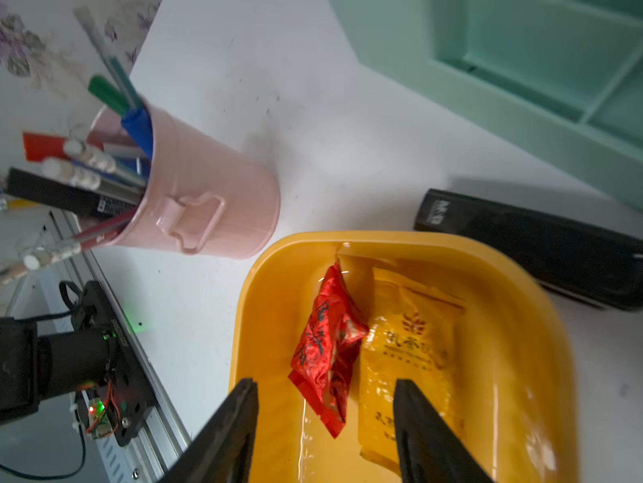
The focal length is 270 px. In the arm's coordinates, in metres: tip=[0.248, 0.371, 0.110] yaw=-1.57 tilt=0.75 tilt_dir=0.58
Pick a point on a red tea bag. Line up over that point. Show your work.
Red tea bag: pixel (328, 339)
Where the gripper would land: (372, 352)
Gap right in the image ≈ -0.023 m
Gap up in the image ≈ 0.006 m
Image right, in the arm's axes = (cos(yaw), sin(yaw)) = (cos(-1.57), sin(-1.57)) = (0.001, -1.000)
Image up, in the arm's axes = (-sin(yaw), cos(yaw)) = (1.000, 0.001)
Move = gap right * image right + gap up * image up = -0.023 * (0.001, -1.000) + 0.006 * (1.000, 0.001) = (0.006, 0.023) m
New position = tip + move = (0.248, 0.371) + (0.006, 0.023) = (0.254, 0.394) m
Length of the move = sqrt(0.006^2 + 0.023^2) = 0.024 m
Lined up before moving (within 0.02 m)? 0.024 >= 0.02, so no
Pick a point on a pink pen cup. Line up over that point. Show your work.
Pink pen cup: pixel (203, 201)
Where the gripper would land: (372, 352)
Gap right in the image ≈ -0.094 m
Gap up in the image ≈ 0.083 m
Image right, in the arm's axes = (cos(yaw), sin(yaw)) = (cos(-1.57), sin(-1.57)) = (0.001, -1.000)
Image up, in the arm's axes = (-sin(yaw), cos(yaw)) = (1.000, 0.001)
Move = gap right * image right + gap up * image up = -0.094 * (0.001, -1.000) + 0.083 * (1.000, 0.001) = (0.083, 0.094) m
New position = tip + move = (0.248, 0.371) + (0.083, 0.094) = (0.331, 0.465) m
Length of the move = sqrt(0.083^2 + 0.094^2) = 0.125 m
Lined up before moving (within 0.02 m)? 0.125 >= 0.02, so no
